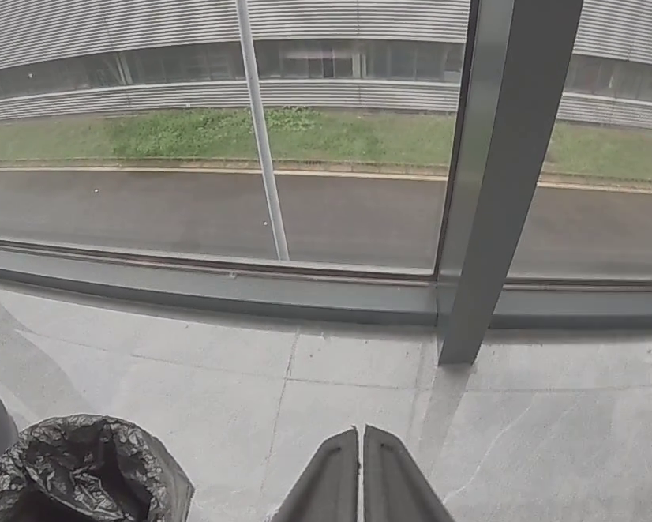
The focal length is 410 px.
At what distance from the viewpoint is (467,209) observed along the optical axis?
516 mm

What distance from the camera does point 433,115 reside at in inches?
22.31

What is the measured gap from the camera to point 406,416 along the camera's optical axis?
655 mm

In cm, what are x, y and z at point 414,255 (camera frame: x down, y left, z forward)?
(-0.9, -16.5, 76.9)

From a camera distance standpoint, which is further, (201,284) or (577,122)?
(201,284)

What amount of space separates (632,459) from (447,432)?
1.059 feet

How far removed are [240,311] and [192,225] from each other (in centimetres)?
19.4

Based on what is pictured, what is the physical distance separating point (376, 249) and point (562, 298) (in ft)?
1.251

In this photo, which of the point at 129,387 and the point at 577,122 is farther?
the point at 129,387

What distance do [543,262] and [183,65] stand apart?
0.723 meters

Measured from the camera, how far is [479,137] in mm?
450

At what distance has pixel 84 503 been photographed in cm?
40.6

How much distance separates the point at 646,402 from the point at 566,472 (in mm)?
220

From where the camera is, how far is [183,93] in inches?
23.50

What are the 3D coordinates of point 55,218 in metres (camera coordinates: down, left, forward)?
(-0.085, 0.619, 0.848)

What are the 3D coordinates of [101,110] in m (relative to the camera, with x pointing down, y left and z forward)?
(-0.250, 0.391, 0.634)

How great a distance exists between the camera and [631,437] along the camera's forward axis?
57.2 centimetres

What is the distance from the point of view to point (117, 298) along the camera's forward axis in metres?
0.863

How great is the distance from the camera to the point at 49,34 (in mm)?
539

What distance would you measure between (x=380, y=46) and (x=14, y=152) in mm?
763
